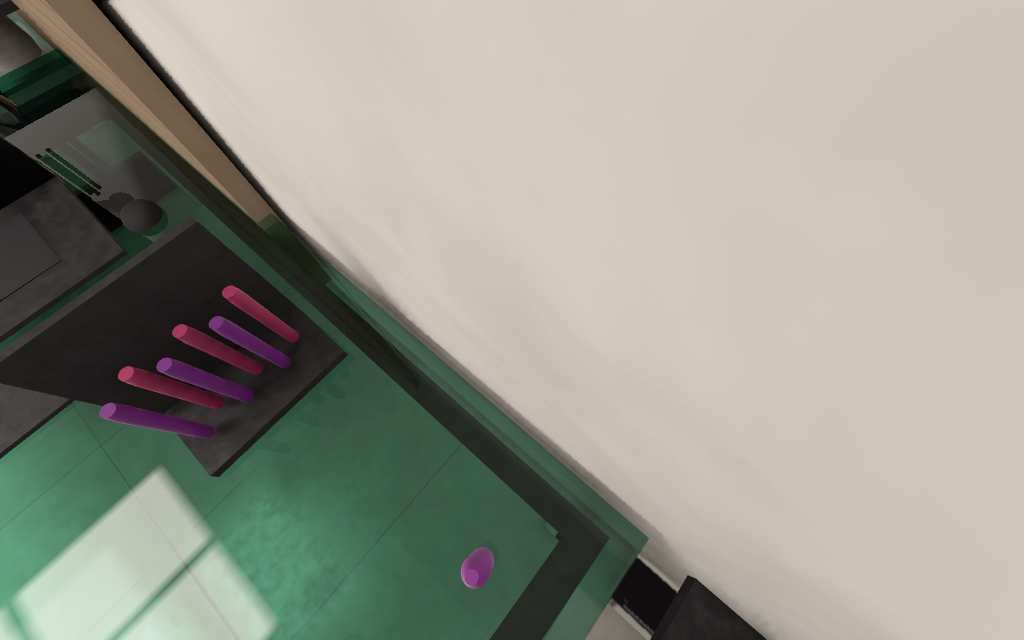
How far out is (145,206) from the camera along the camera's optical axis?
48.96 inches

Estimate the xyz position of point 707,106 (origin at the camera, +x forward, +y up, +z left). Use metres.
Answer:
(0.152, 0.081, -0.074)

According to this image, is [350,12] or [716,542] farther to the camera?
[716,542]

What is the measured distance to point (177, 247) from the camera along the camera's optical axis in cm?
76.2

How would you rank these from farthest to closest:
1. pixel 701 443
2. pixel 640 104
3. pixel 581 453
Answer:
pixel 581 453 → pixel 701 443 → pixel 640 104

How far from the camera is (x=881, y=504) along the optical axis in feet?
0.86

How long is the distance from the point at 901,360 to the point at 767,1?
15.8 centimetres

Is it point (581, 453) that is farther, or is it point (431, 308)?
point (581, 453)

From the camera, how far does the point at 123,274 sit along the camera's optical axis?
2.353 feet

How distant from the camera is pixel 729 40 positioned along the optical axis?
0.13m

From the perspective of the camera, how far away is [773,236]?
174mm

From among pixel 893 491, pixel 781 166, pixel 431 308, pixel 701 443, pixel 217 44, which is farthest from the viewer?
pixel 431 308

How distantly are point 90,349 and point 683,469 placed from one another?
1036mm

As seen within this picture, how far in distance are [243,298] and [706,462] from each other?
88.7cm

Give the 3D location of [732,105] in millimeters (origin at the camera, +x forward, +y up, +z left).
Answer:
(146, 78, -80)

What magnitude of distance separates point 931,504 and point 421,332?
1065 millimetres

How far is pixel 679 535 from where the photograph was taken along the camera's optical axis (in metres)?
0.79

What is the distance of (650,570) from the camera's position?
4.675ft

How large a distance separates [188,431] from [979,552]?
46.36 inches

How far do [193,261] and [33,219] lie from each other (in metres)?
1.00

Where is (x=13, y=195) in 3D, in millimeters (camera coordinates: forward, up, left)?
(1282, 398, 1593)

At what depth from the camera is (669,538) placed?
888 mm

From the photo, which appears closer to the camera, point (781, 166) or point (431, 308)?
point (781, 166)
